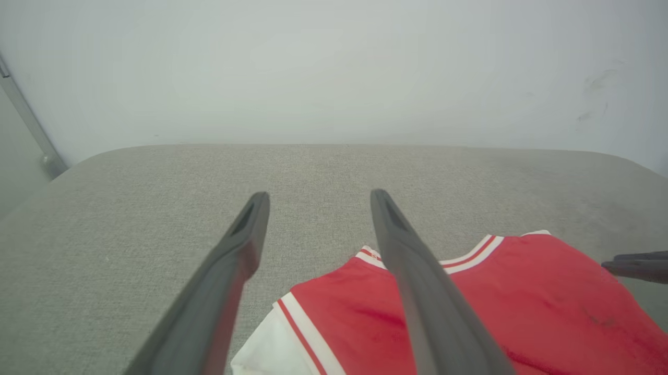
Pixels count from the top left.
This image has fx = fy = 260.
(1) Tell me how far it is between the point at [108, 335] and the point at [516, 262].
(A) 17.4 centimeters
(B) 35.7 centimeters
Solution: (B) 35.7 centimeters
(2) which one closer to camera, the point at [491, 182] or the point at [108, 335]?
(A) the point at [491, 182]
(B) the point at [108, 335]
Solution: (B) the point at [108, 335]
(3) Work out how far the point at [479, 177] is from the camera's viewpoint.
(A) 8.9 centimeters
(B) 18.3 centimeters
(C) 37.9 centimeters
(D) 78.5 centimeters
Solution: (C) 37.9 centimeters
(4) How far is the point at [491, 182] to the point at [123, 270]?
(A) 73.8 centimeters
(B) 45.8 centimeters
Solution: (B) 45.8 centimeters
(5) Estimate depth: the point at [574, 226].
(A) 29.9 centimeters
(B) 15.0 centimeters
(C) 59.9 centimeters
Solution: (A) 29.9 centimeters
